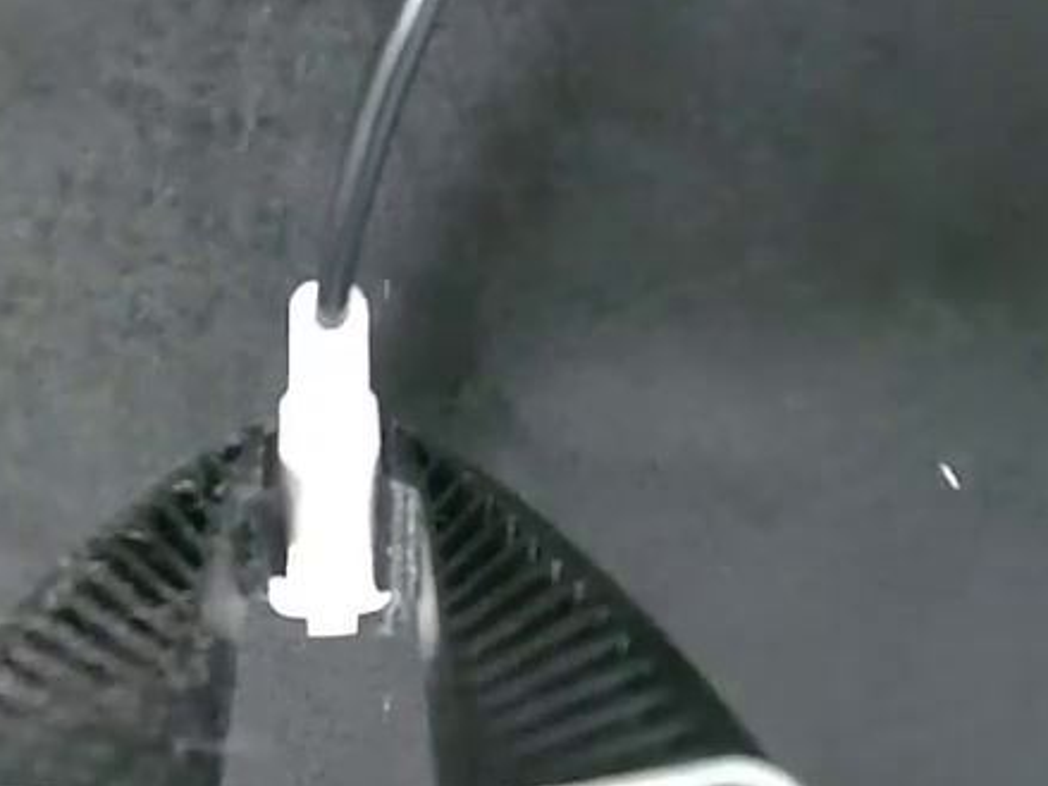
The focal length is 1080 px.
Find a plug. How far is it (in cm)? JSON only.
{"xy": [330, 388], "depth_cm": 11.9}
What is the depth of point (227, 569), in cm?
10.8
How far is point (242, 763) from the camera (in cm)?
18.6
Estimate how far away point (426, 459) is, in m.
0.126
